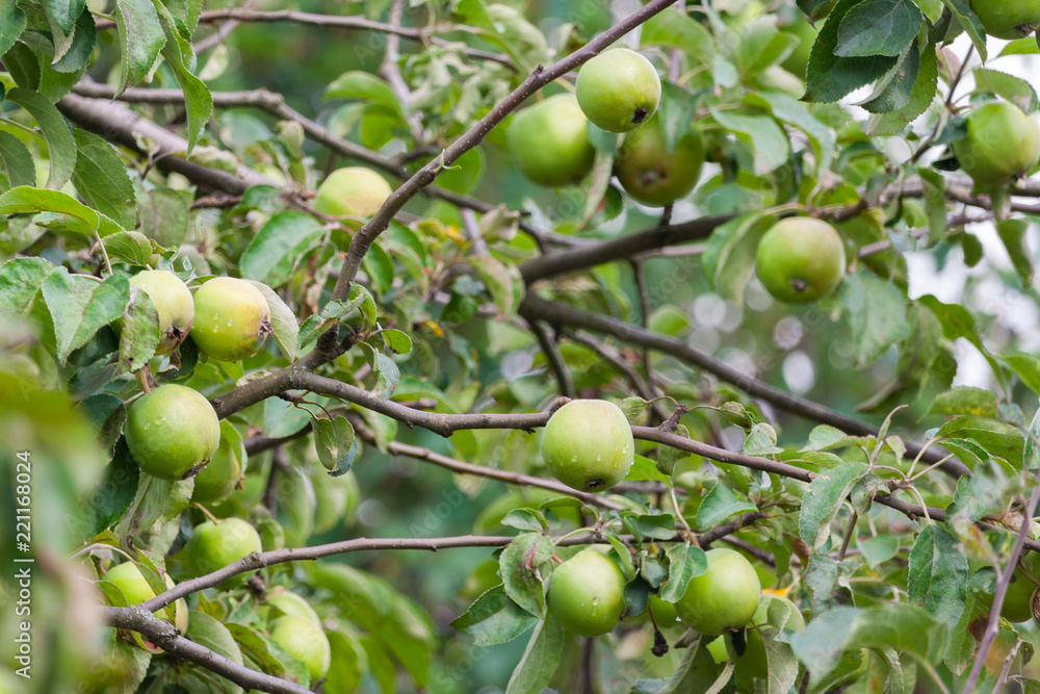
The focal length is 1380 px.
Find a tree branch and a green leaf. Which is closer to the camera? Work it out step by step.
Tree branch: at (312, 132), depth ≈ 116.5 cm
Green leaf: at (867, 635), depth ≈ 67.5 cm
Depths: 67.5 < 116.5
Closer: green leaf
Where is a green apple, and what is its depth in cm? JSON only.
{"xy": [172, 432], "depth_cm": 73.4}
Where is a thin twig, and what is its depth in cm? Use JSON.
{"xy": [554, 359], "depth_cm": 119.2}
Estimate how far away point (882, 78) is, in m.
0.81
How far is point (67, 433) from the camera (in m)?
0.51
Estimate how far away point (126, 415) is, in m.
0.75
